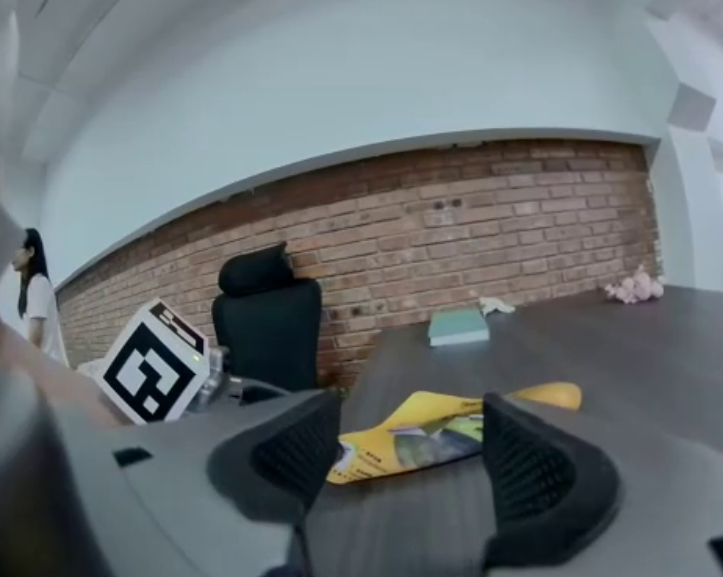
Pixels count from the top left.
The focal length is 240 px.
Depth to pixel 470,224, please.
0.805 meters.

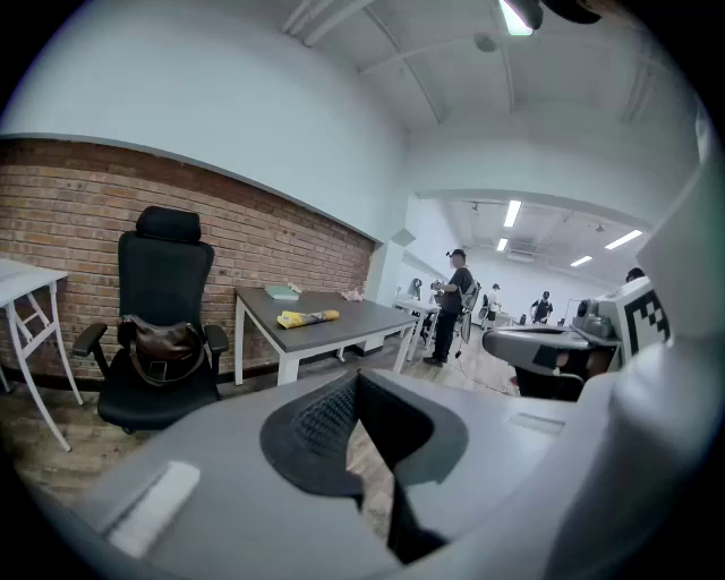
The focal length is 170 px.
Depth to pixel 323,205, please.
1.233 meters.

